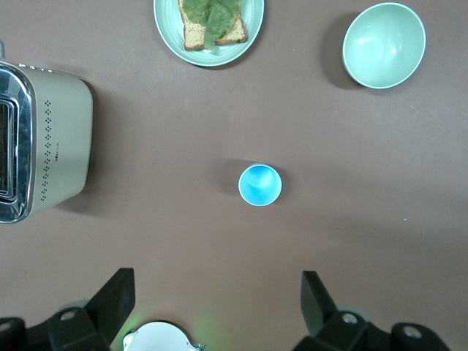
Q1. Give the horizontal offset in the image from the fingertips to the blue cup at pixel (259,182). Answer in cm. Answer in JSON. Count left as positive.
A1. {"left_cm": -5.7}

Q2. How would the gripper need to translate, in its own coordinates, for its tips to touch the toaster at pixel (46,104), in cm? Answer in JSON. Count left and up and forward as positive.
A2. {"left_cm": 28.4, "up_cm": 15.3, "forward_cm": 28.5}

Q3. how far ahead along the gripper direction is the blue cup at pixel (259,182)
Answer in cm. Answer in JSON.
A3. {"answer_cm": 42.7}

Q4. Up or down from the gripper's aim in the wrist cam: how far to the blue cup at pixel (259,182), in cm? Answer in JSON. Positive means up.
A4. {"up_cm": 1.7}

